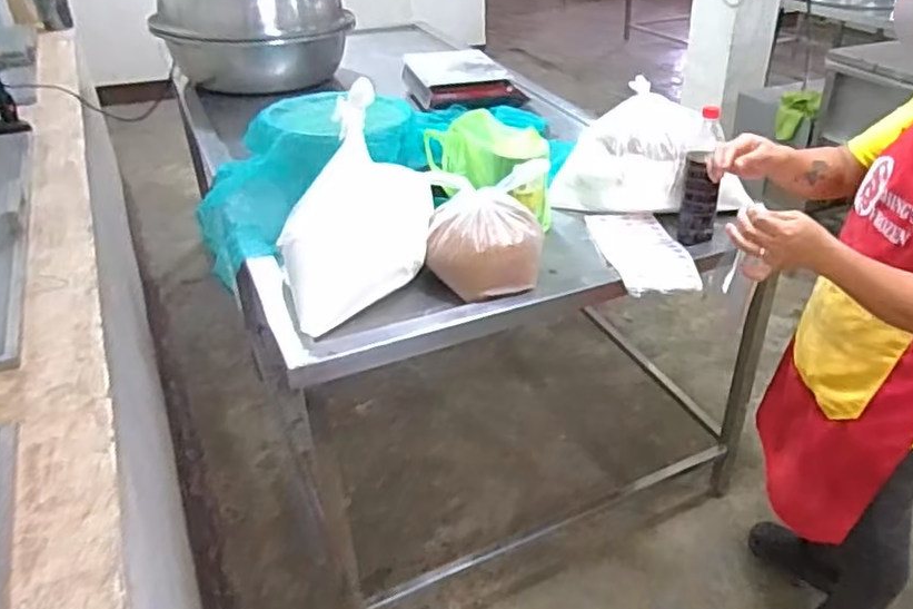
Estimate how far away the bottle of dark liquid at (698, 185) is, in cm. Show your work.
Edges: (712, 105), (692, 246)
True size ≈ 28.7 cm
Apparent size = √((712 − 692)² + (246 − 105)²) = 142 px
Focal length ≈ 710 px
Distance from the camera = focal length × true size / apparent size = 710 × 28.7 / 142 = 143.5 cm
